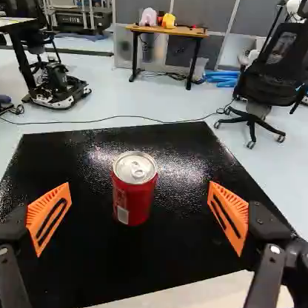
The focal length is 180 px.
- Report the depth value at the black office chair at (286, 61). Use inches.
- Looks like 51.5 in.
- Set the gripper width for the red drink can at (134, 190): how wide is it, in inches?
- About 2.1 in, judging by the image.
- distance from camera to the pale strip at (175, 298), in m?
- 0.202 m.
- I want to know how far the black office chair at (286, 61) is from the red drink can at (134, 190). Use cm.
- Looks like 172.7 cm.
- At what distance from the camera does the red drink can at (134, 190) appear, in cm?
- I'd estimate 20.7 cm.
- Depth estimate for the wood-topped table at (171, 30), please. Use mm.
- Estimated at 2155 mm.
